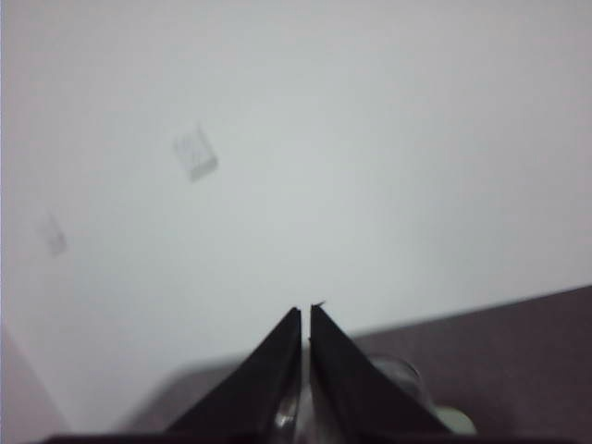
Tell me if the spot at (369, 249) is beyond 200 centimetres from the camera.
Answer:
no
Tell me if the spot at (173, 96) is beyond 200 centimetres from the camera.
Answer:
no
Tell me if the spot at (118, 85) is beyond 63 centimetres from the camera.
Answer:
yes
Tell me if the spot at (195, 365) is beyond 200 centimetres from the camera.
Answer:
no
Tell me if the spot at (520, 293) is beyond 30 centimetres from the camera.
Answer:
yes
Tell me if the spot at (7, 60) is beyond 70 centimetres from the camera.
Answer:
yes
